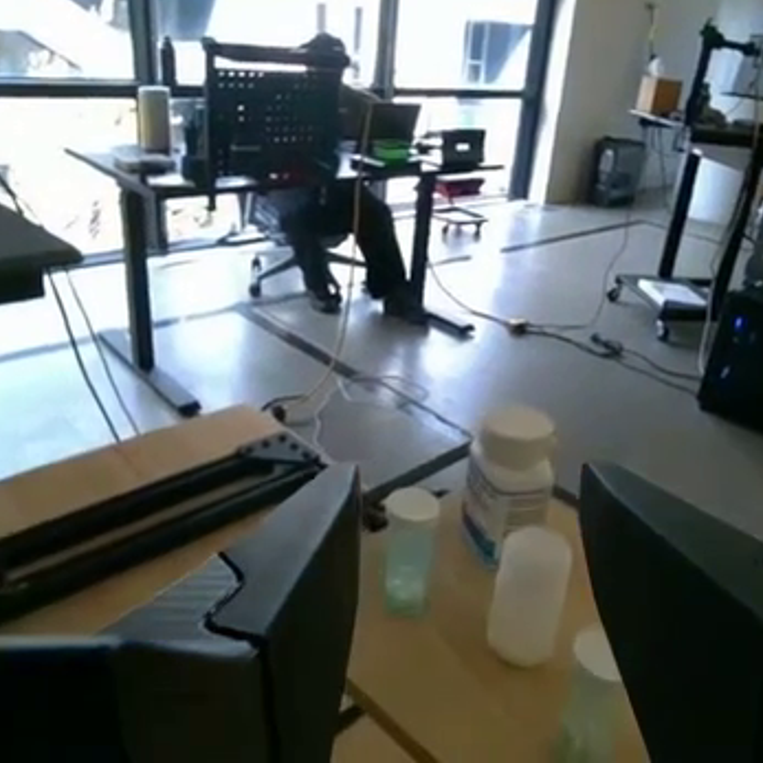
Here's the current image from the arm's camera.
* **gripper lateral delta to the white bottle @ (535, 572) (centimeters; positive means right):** 4.4
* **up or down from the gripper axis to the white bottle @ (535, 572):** down
